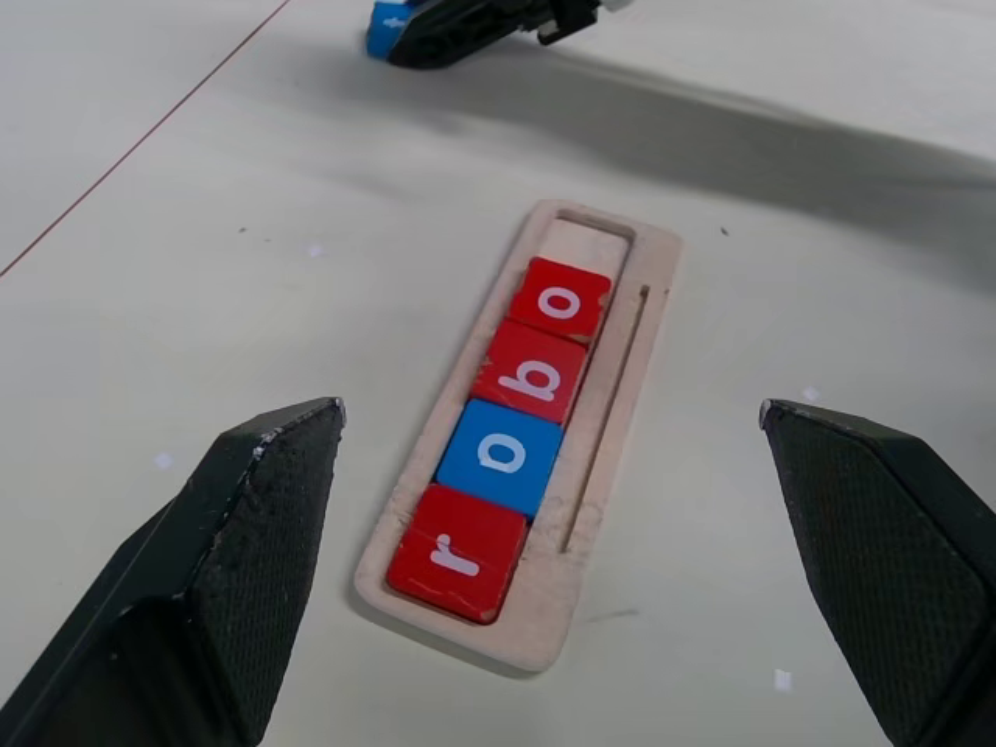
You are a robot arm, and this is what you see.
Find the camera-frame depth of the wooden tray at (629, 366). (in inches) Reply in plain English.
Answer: The distance between the lens and the wooden tray at (629, 366) is 8.2 in.
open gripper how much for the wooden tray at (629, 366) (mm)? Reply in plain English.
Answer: Measured across, the wooden tray at (629, 366) comes to 61 mm.
